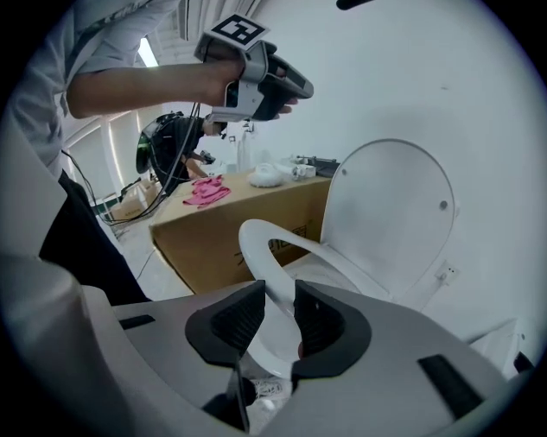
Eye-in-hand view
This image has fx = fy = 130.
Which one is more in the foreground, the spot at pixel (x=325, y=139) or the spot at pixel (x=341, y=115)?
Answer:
The spot at pixel (x=341, y=115), it seems.
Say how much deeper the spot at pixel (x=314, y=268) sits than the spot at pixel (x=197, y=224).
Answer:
I'd say 91 mm.
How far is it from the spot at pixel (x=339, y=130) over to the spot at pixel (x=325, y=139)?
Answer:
Somewhere around 101 mm.
